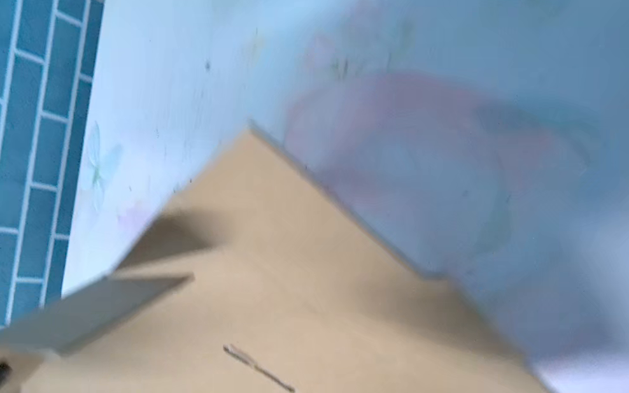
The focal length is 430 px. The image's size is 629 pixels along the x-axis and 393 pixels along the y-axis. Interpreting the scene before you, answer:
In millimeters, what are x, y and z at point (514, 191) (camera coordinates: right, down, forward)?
(87, -1, 206)

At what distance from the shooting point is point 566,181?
0.20 m

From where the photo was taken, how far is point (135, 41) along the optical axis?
486 mm

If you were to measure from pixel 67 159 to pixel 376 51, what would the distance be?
50.4 centimetres

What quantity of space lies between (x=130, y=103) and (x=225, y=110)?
18.1cm

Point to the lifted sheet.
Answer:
(269,320)

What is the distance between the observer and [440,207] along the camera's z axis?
8.90 inches

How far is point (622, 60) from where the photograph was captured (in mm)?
192

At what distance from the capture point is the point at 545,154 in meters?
0.20

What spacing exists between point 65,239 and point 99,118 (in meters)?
0.18

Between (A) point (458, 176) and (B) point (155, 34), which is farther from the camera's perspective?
(B) point (155, 34)

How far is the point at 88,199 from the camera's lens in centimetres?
51.5

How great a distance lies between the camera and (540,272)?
19.3 centimetres

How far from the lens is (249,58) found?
0.35m

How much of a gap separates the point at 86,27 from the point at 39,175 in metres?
0.21

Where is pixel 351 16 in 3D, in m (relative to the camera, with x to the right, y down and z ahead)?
(0.021, -0.103, 0.286)

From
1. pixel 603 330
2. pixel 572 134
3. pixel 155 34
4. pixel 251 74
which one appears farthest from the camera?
pixel 155 34

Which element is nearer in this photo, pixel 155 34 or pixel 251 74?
pixel 251 74
